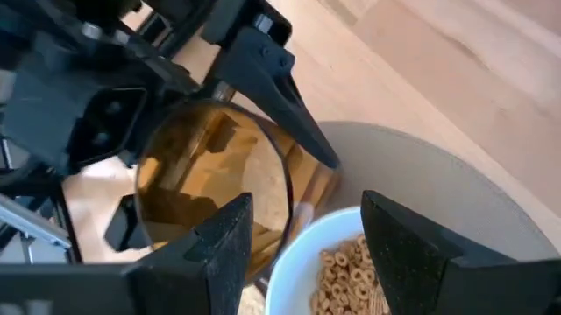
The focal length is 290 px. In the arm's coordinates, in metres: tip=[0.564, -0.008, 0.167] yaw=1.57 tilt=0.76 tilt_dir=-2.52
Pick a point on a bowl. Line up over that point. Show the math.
Bowl: at (337, 227)
Going straight down, the gripper lands at: (380, 213)
Gap right in the picture ≈ -0.023 m
Gap up in the picture ≈ -0.010 m
Picture right, in the arm's axes = (cos(yaw), sin(yaw)) = (cos(1.57), sin(1.57)) = (0.001, 1.000)
Picture up, in the arm's axes = (-sin(yaw), cos(yaw)) = (-1.000, 0.001)
Move = gap right * picture right + gap up * picture up = -0.023 * (0.001, 1.000) + (-0.010) * (-1.000, 0.001) = (0.010, -0.023) m
Goal = tip + move = (0.564, -0.008) + (0.010, -0.023) = (0.574, -0.031) m
Length of the move = sqrt(0.010^2 + (-0.023)^2) = 0.025 m
Lined up before moving (within 0.02 m)? 0.025 >= 0.02, so no
